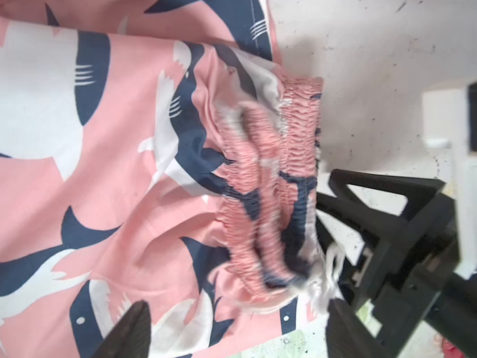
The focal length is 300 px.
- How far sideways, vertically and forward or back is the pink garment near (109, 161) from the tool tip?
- Looks like 2.7 inches left, 0.4 inches up and 3.2 inches forward.
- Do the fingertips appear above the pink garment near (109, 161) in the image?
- No.
